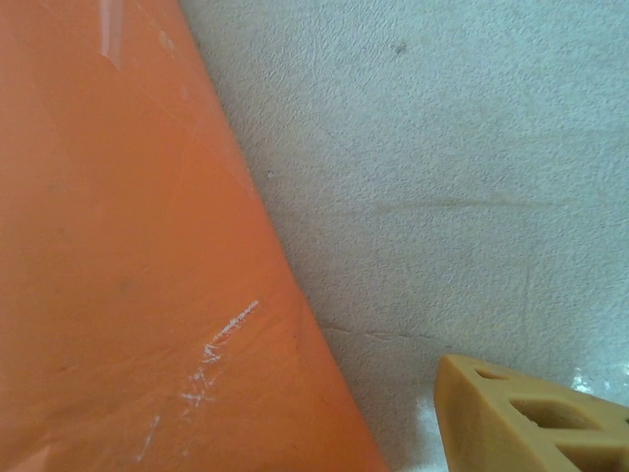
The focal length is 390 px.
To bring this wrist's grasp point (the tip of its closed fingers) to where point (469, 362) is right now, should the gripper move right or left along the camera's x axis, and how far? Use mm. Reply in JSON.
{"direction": "right", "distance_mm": 34}

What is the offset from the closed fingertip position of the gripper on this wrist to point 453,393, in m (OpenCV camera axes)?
(0.030, 0.001, -0.010)

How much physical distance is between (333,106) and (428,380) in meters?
0.07

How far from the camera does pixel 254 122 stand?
9.9 cm

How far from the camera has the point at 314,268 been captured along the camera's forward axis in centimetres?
10.0

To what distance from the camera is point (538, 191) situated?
8.0cm

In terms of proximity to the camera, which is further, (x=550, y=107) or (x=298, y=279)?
(x=298, y=279)

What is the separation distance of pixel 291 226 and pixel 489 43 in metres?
0.06

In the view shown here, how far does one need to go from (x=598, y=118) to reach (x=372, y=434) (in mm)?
90

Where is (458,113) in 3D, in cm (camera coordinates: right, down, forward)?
(3.1, -2.6, 8.3)

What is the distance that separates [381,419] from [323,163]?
6.8 centimetres

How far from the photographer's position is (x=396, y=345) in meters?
0.10

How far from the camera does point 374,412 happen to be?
0.10 m

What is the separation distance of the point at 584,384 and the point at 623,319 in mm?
17

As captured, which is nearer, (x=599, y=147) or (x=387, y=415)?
(x=599, y=147)

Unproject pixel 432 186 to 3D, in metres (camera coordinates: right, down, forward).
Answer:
(0.027, -0.011, 0.087)

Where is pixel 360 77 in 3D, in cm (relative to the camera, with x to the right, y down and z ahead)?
(1.1, -3.6, 8.8)

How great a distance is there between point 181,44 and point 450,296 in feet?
0.30

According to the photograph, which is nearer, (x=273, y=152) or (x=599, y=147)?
(x=599, y=147)

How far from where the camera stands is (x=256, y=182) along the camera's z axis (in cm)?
10.1

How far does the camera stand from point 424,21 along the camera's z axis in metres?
0.08

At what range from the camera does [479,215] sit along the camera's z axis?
85 millimetres

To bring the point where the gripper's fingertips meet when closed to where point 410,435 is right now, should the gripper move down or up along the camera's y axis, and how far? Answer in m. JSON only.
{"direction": "down", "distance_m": 0.018}

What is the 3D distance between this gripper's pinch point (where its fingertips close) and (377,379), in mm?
18

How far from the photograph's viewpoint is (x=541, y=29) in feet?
0.25
